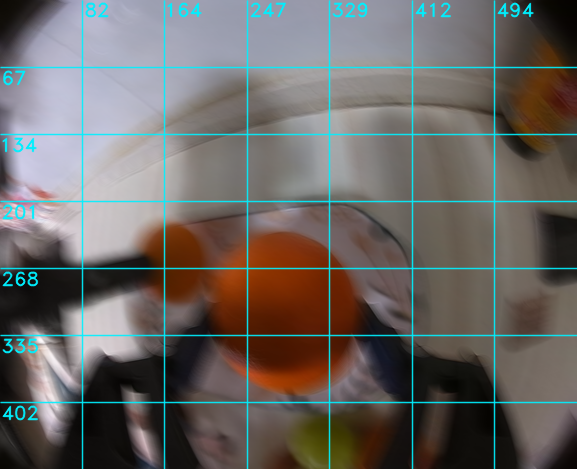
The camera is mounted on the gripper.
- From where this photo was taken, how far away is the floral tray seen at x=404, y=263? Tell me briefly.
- The depth is 13.2 cm.
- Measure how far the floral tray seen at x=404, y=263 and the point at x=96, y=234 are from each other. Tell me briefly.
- About 45.0 cm apart.
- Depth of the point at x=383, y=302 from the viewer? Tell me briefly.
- I'd say 14.5 cm.
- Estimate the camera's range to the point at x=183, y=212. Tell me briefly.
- Maybe 22.4 cm.
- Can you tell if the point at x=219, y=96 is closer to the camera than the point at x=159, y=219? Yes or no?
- Yes.
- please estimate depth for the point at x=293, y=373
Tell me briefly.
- I'd say 7.7 cm.
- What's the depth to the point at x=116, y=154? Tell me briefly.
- I'd estimate 23.3 cm.
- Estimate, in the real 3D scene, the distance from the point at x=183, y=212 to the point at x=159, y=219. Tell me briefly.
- roughly 4.3 cm
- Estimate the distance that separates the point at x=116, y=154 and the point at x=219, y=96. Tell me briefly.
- It comes to 19.0 cm.
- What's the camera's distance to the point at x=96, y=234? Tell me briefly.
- 29.0 cm or so.
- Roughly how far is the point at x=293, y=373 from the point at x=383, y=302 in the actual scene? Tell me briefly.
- Roughly 9.6 cm.
